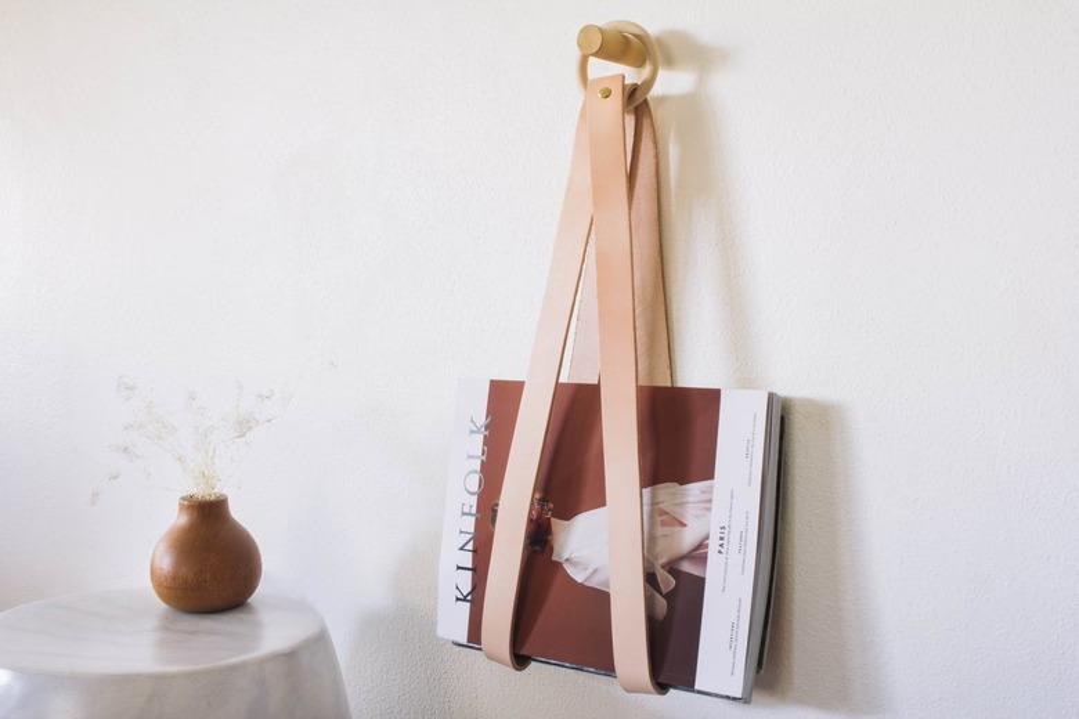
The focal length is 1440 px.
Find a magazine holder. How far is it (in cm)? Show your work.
Location: (614, 358)
Edges: (520, 668), (625, 26)
Span in the image = √((625 − 520)² + (668 − 26)²) = 651 px
True span ≈ 52.7 cm
Depth = focal length × true span / span in the image = 1440 × 52.7 / 651 = 116.6 cm
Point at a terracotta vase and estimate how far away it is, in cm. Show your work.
Location: (205, 557)
Edges: (201, 611), (210, 495)
Span in the image = √((210 − 201)² + (611 − 495)²) = 116 px
True span ≈ 10.5 cm
Depth = focal length × true span / span in the image = 1440 × 10.5 / 116 = 130.3 cm
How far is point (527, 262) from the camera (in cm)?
124.9
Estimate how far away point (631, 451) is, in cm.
112.5
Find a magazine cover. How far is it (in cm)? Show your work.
Location: (572, 530)
Edges: (447, 502), (771, 552)
Span in the image = √((771 − 447)² + (552 − 502)²) = 328 px
True span ≈ 25.7 cm
Depth = focal length × true span / span in the image = 1440 × 25.7 / 328 = 112.8 cm
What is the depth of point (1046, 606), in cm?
103.3
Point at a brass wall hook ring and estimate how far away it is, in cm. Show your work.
Location: (620, 51)
Edges: (581, 31), (657, 75)
Span in the image = √((657 − 581)² + (75 − 31)²) = 88 px
True span ≈ 7.1 cm
Depth = focal length × true span / span in the image = 1440 × 7.1 / 88 = 116.2 cm
